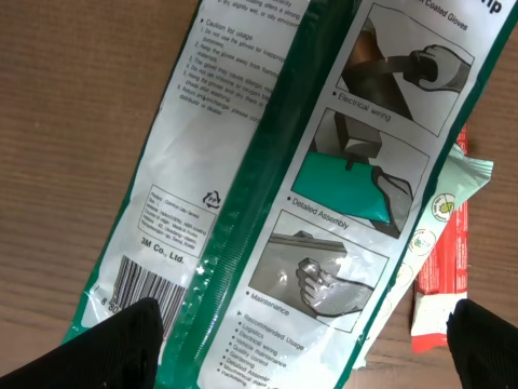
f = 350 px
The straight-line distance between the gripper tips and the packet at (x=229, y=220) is 2.8 inches.
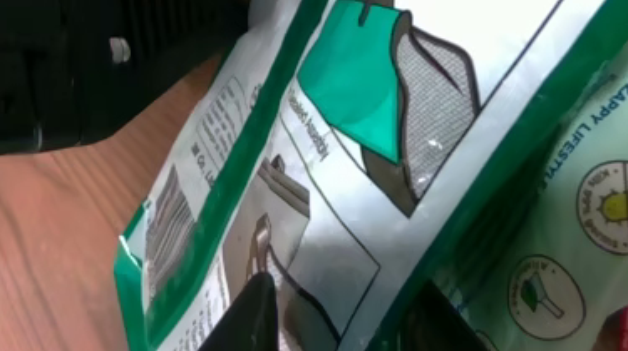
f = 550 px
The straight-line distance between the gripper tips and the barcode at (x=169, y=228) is 3.7 inches.
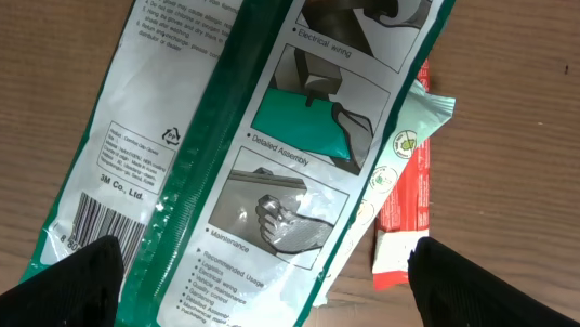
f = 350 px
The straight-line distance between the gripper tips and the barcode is 4.1 inches.
